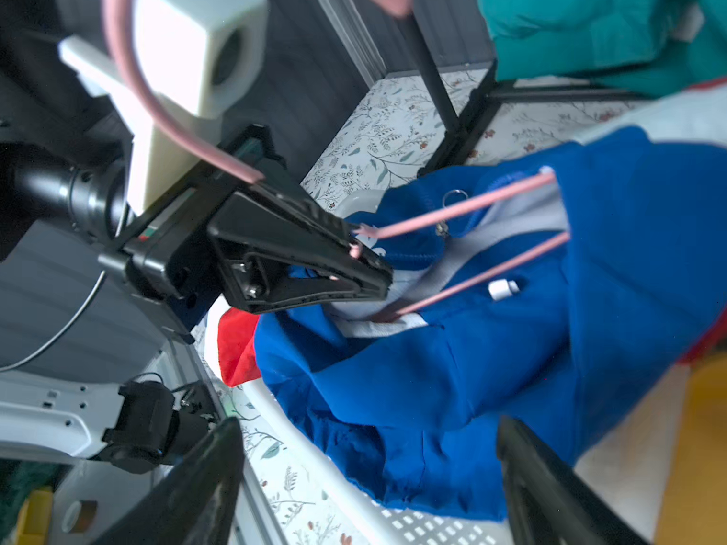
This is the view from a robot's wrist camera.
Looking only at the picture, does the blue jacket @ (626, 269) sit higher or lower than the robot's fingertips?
Higher
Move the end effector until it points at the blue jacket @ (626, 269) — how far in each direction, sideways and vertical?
Right 9.7 cm / up 2.6 cm
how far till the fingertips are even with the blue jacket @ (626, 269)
4.8 cm
